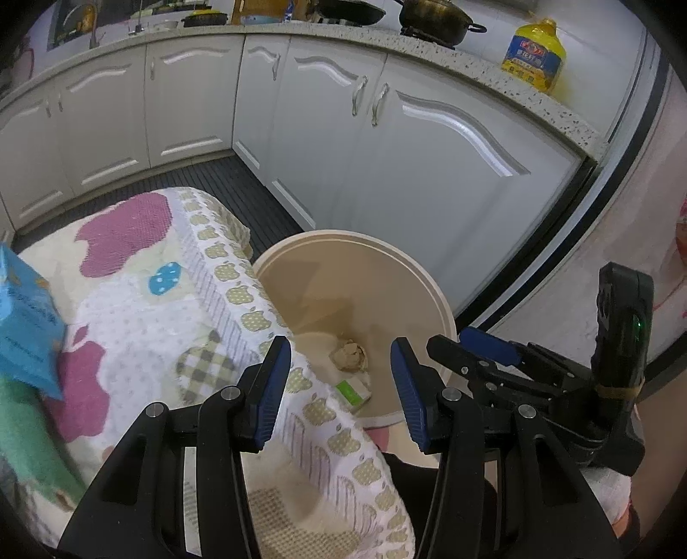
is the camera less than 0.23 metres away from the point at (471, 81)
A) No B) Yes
A) No
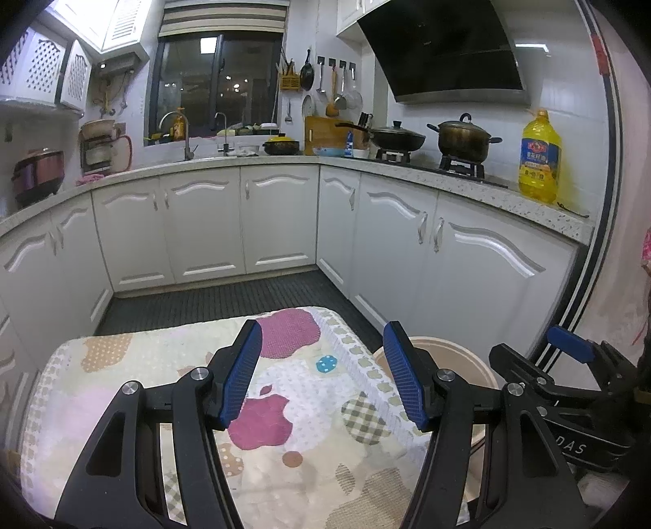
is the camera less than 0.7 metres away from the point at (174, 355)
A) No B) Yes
B) Yes
